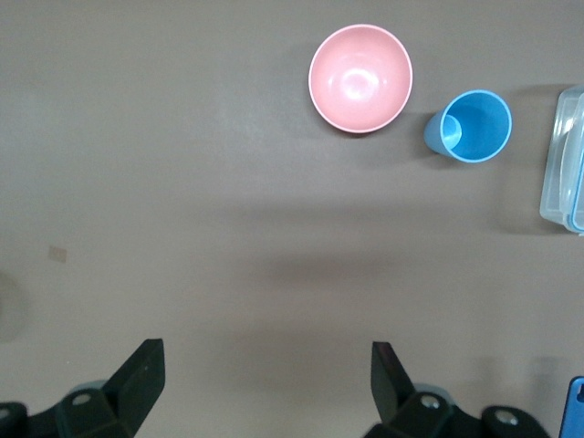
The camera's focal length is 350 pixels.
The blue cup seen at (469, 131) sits 49.0 centimetres from the camera.
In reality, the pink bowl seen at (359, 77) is 13.5 centimetres wide.
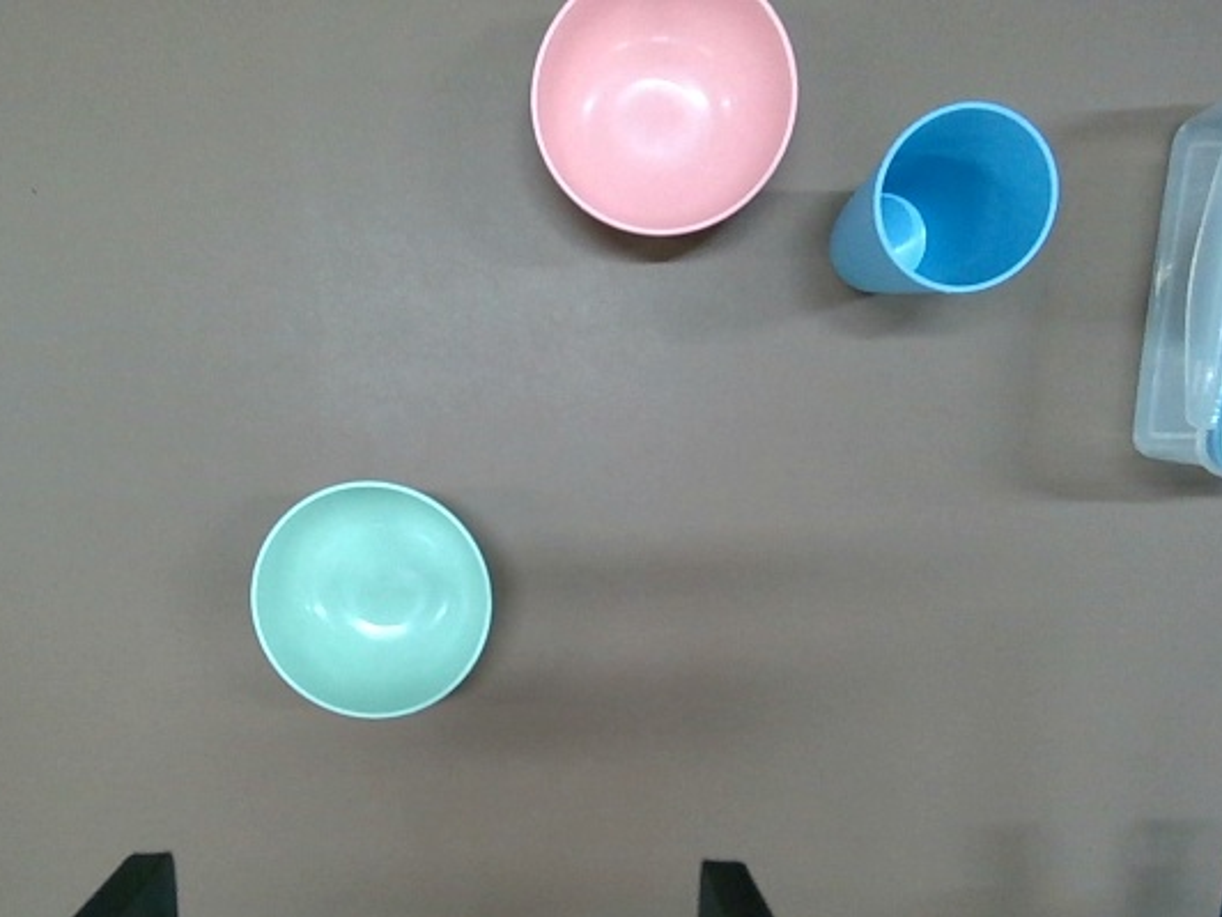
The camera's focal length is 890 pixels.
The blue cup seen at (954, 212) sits 47.0 centimetres from the camera.
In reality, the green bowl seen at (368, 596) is 13.7 centimetres wide.
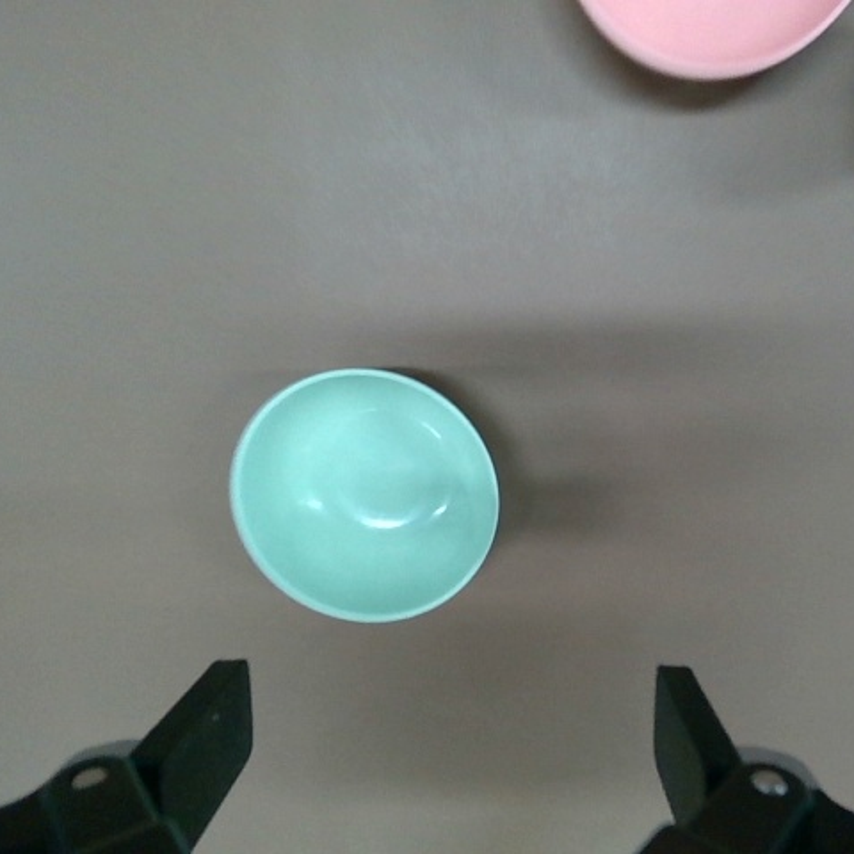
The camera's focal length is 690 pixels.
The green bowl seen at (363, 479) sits 39.3 centimetres from the camera.
